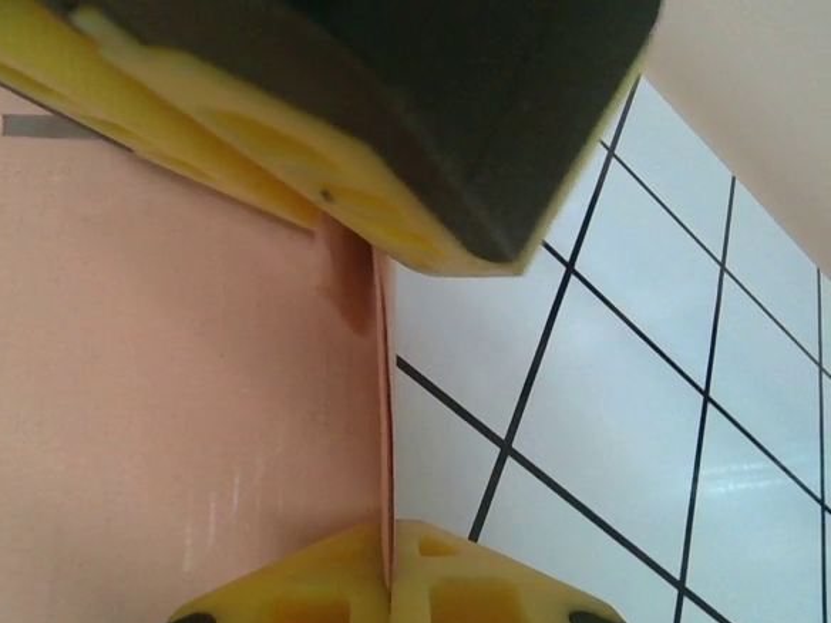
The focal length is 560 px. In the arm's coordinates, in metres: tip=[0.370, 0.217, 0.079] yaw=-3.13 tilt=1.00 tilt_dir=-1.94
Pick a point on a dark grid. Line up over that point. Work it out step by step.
Dark grid: pixel (504, 441)
Spot straight below the gripper: (258, 575)
Gap right in the image ~ 0.088 m
Gap up in the image ~ 0.046 m
Image right, in the arm's axes = (cos(yaw), sin(yaw)) = (cos(-3.13), sin(-3.13)) = (-1.000, -0.012)
Image up, in the arm's axes = (-sin(yaw), cos(yaw)) = (0.012, -1.000)
Move = gap right * image right + gap up * image up = 0.088 * (-1.000, -0.012) + 0.046 * (0.012, -1.000) = (-0.087, -0.047) m
New position = tip + move = (0.370, 0.217) + (-0.087, -0.047) = (0.283, 0.170) m
Length of the move = sqrt((-0.087)**2 + (-0.047)**2) = 0.099 m
Already lined up (within 0.02 m)? 0.099 >= 0.02, so no
